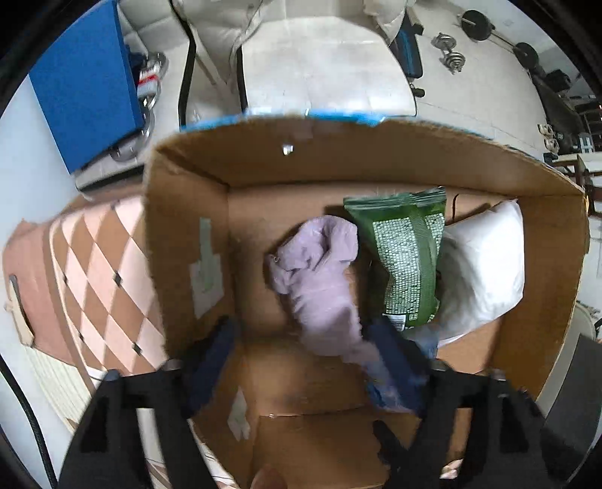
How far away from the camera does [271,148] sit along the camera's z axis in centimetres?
8.7

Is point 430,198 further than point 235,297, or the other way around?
point 235,297

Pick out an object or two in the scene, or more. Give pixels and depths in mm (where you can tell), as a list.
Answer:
- open cardboard box (181, 245): 94 mm
- green packet (406, 260): 134 mm
- white pillow pack (485, 263): 130 mm
- blue panel (83, 83)
- checkered orange cloth (94, 271)

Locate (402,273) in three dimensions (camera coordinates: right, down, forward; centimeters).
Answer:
(6.2, 1.1, 13.6)

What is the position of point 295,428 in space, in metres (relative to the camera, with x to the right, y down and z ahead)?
(-0.008, 0.175, 0.186)

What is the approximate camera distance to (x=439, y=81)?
0.787 metres

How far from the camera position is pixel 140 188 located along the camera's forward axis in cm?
16.9

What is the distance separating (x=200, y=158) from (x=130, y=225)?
148mm

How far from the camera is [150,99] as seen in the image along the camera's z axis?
379 millimetres

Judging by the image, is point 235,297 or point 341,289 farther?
point 235,297

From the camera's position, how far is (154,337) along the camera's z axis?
19.2cm

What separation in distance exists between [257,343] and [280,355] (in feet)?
0.075

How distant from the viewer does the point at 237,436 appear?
131 mm

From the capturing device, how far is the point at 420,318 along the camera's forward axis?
0.150 meters

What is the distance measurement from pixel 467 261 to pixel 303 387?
7.14 inches

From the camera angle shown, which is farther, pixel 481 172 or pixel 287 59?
pixel 287 59

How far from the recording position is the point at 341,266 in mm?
132
